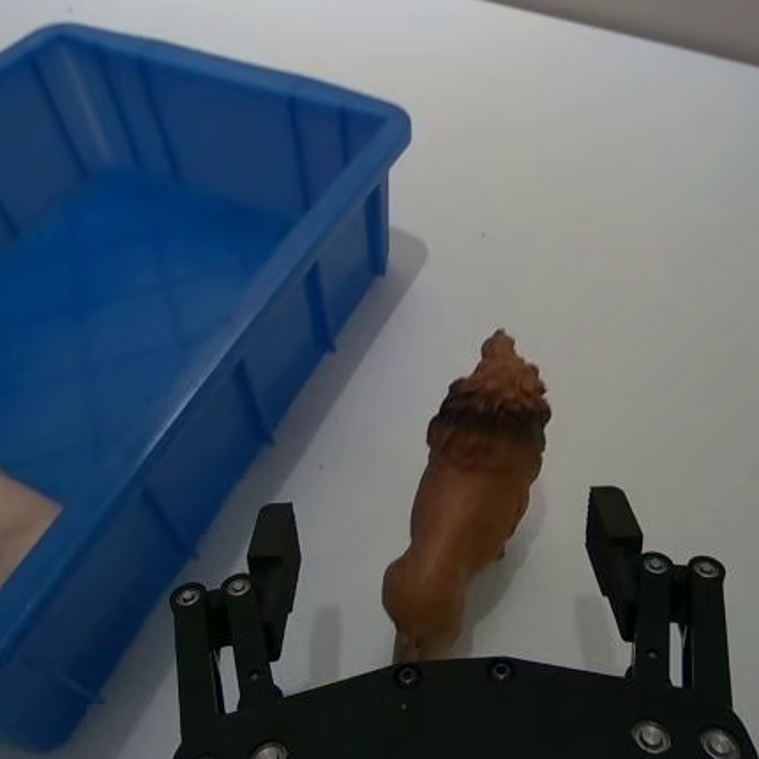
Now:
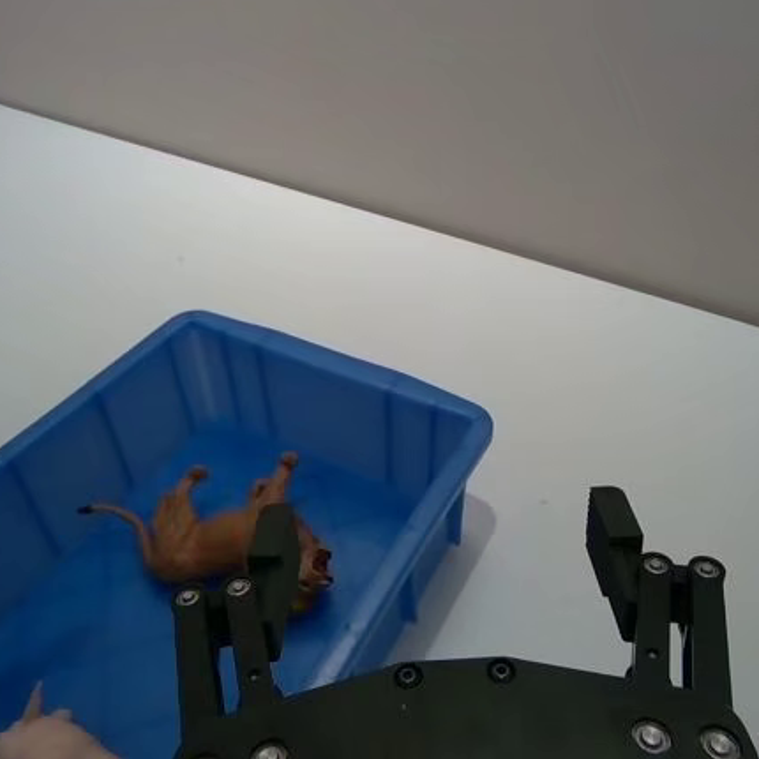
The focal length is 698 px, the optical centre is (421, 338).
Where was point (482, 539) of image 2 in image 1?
[411, 272]
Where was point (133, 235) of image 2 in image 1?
out of view
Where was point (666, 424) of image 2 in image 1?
[617, 155]
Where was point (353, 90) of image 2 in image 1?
out of view
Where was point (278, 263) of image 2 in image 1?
[184, 10]
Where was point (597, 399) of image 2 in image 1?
[543, 133]
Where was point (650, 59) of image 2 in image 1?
out of view
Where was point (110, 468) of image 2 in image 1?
out of view
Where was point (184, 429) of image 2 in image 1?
[73, 174]
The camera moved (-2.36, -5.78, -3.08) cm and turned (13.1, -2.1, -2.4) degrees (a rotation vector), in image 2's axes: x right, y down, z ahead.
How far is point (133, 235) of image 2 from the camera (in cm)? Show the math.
In image 1: out of view, so can't triangulate
Depth ≈ 57.2 cm
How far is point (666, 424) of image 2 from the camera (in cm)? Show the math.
In image 1: (617, 155)
Lens distortion: small
Corrected for the turn = (617, 155) rotated by (-13.1, 2.1, 2.4) degrees = (642, 326)
Shift in y = 326 - 424 = -98 px
Pixels from centre = 326 - 338 = -12 px
Depth = (focal length × move down - pixels from centre × move ahead) / shift = (698 × (-5.78) - (-12) × (-3.08)) / (-98) = (-4034.44 - 36.96) / (-98) = -4071.4 / (-98) = 41.5 cm
